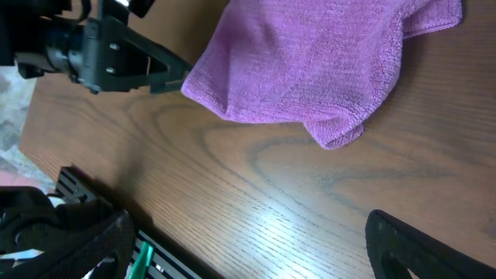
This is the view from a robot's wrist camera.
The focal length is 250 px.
Question: Before grasping the cloth @ x=298, y=63, what lateral and vertical alignment move is needed?
Options: 61 millimetres to the right; 29 millimetres down | 61 millimetres to the left; 29 millimetres down | 61 millimetres to the right; 29 millimetres up | 61 millimetres to the left; 29 millimetres up
Answer: 61 millimetres to the right; 29 millimetres up

Question: Robot, how far forward along the gripper's pointing direction is the cloth @ x=298, y=63 from your fingertips?
Options: 126 millimetres | 67 millimetres | 438 millimetres | 235 millimetres
Answer: 235 millimetres

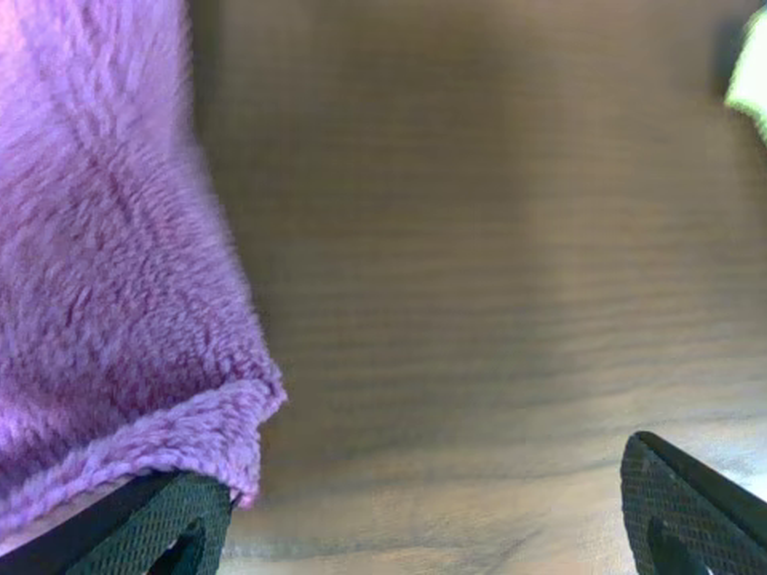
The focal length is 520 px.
Question: Before grasping the cloth @ x=95, y=372, what lateral and vertical alignment move is needed?
Options: 68 millimetres to the right; 9 millimetres up | 68 millimetres to the left; 9 millimetres up
Answer: 68 millimetres to the left; 9 millimetres up

Question: Robot, how far forward along the gripper's pointing direction is the cloth @ x=95, y=372 from your fingertips?
Answer: 19 millimetres

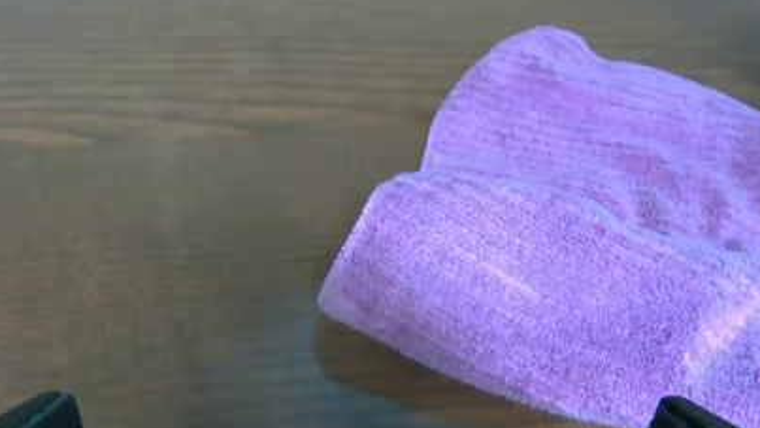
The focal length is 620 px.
Question: Robot, how far forward along the gripper's pointing direction is the cloth @ x=608, y=264 from your fingertips?
Options: 178 millimetres | 127 millimetres | 90 millimetres
Answer: 127 millimetres

